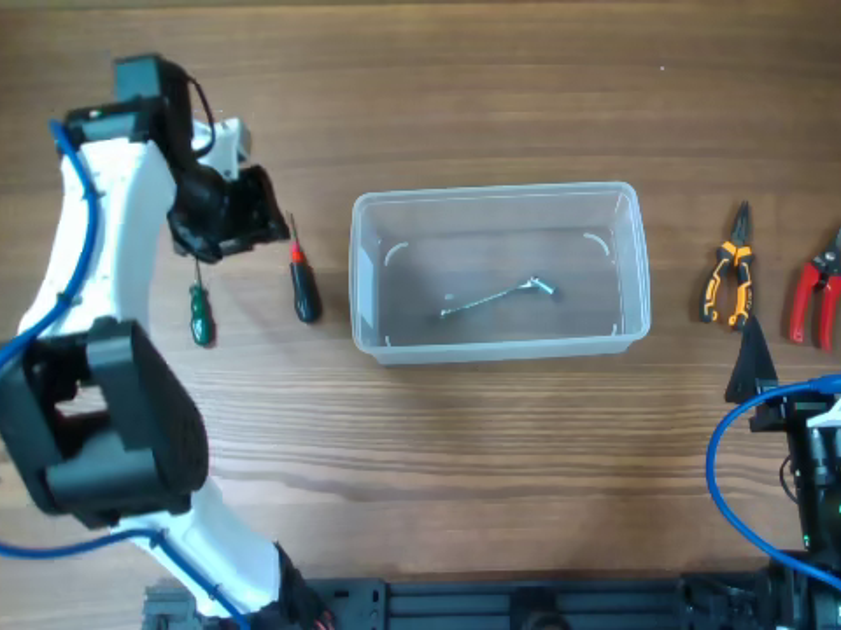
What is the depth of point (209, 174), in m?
0.706
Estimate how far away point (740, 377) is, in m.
0.731
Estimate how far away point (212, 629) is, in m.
0.669
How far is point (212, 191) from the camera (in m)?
0.704
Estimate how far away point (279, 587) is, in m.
0.680
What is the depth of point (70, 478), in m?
0.473
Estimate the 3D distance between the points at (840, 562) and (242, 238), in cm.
58.9
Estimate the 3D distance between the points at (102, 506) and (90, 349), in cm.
10.7
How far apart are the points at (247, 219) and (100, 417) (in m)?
0.302
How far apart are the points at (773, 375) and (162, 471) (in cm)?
48.2
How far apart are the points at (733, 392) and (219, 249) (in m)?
0.499
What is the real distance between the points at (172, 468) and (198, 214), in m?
0.297
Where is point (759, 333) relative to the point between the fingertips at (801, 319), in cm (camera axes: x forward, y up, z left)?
-2.9, -1.2, 4.8
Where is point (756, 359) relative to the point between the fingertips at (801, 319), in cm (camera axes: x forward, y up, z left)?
-4.6, -3.5, 5.7
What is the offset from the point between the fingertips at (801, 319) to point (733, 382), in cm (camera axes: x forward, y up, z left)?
-1.0, -5.8, 6.6
